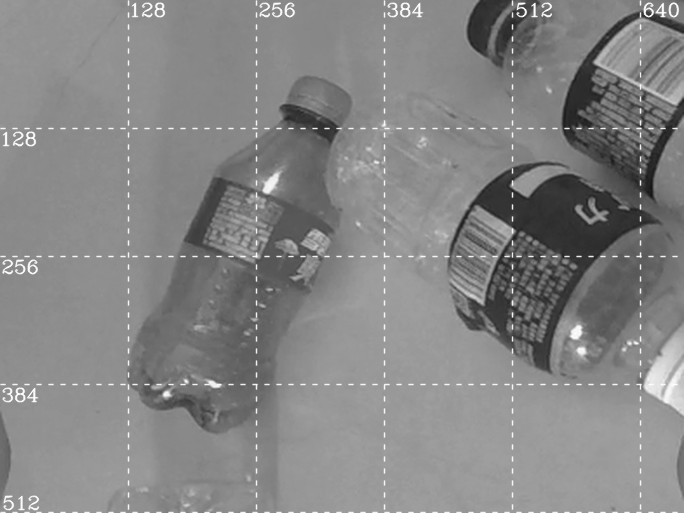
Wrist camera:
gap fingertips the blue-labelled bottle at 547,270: 5.1 inches.
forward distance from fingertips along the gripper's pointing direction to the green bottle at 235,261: 6.7 inches.
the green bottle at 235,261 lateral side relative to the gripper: Left.
